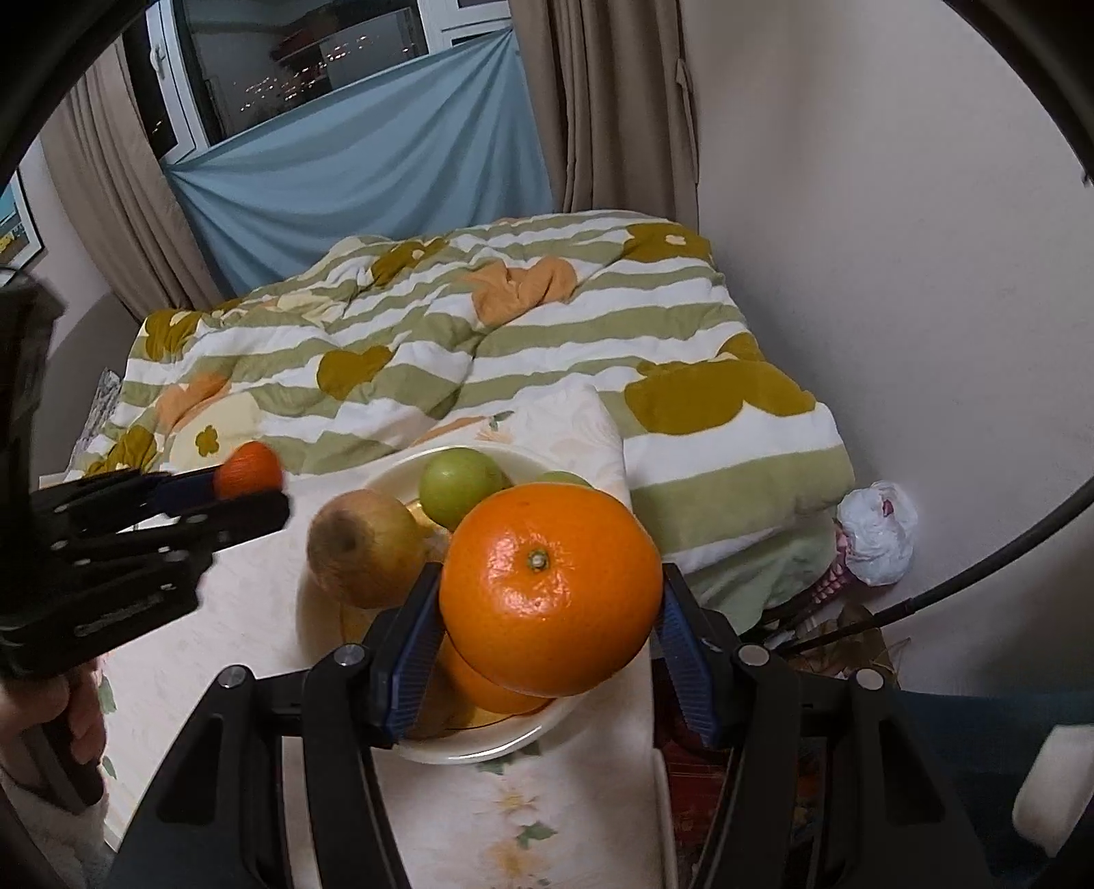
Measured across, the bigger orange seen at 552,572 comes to 0.052 m.
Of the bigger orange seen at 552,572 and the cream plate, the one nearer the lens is the bigger orange.
